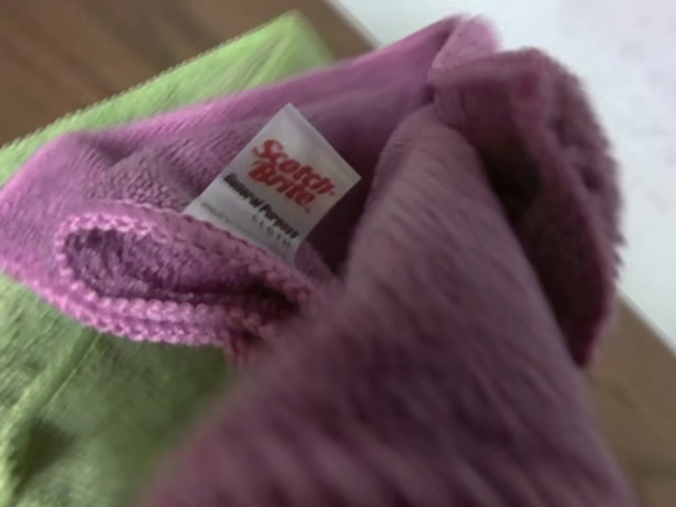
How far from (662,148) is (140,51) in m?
0.286

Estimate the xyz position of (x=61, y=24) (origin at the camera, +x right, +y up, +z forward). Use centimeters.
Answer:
(-12.1, 10.0, 20.2)

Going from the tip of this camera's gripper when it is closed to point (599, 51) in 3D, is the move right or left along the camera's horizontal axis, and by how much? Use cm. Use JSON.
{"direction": "right", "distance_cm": 13.9}

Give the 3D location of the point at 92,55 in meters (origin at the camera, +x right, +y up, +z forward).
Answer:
(-0.109, 0.088, 0.205)

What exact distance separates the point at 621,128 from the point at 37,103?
299 mm

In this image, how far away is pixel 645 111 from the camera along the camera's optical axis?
248 mm

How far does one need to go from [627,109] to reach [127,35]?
265mm

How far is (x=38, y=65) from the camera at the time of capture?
19.5 centimetres

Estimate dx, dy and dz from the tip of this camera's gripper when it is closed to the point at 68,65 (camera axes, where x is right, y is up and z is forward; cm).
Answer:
(-11.9, 11.5, 10.5)

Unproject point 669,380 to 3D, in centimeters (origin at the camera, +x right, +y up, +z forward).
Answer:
(24.3, -9.4, 32.3)

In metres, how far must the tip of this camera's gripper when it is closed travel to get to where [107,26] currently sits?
0.209

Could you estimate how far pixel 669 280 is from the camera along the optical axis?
312mm

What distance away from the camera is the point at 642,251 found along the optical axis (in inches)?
12.10

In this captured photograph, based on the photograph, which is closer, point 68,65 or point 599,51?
point 68,65

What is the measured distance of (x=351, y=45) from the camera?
0.268 m

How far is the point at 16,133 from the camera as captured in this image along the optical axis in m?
0.186

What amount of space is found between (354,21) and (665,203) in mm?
225

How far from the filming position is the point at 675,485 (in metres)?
0.300

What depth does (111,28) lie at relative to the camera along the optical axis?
211 millimetres

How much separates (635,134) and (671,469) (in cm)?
22.9

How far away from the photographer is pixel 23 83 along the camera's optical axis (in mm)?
191
